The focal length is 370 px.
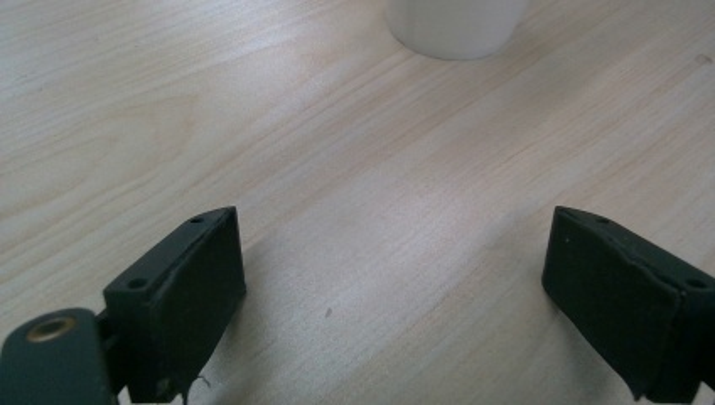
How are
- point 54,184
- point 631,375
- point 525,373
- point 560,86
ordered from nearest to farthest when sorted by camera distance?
point 631,375 < point 525,373 < point 54,184 < point 560,86

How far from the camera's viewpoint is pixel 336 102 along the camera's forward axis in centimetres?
13.9

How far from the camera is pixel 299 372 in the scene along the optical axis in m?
0.091

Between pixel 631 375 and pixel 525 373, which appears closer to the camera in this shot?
pixel 631 375

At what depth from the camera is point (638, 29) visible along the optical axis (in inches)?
6.23

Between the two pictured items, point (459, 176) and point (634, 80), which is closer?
point (459, 176)

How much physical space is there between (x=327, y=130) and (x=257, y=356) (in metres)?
0.077

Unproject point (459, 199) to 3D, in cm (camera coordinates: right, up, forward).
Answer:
(3.2, 0.1, 11.6)

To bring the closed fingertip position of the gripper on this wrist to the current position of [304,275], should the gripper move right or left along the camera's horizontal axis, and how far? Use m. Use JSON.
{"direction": "left", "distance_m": 0.025}

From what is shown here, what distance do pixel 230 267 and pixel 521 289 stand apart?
7.7cm

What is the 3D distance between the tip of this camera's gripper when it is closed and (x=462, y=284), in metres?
0.027

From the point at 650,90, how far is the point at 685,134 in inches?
0.89

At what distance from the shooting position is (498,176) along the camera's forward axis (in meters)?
0.121

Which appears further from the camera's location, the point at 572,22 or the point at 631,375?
the point at 572,22

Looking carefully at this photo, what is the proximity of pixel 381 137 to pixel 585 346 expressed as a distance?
86 millimetres

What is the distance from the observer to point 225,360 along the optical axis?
0.092m

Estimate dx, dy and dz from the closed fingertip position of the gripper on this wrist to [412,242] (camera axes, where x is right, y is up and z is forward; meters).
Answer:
(0.007, -0.004, -0.004)

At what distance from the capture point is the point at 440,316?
9.8 cm

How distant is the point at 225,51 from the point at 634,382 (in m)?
0.166

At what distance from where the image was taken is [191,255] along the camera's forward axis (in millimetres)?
67

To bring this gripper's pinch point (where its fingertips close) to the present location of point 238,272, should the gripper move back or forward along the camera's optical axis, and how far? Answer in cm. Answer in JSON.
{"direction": "back", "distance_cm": 2.7}

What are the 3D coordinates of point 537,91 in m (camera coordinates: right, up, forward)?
(0.069, 0.043, 0.140)

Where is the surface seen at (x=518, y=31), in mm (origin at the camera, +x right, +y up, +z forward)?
(71, 76, 160)

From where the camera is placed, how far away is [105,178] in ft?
0.401

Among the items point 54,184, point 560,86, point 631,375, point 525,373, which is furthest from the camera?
point 560,86

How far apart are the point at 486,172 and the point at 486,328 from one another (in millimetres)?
51

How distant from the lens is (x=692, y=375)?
0.199 ft
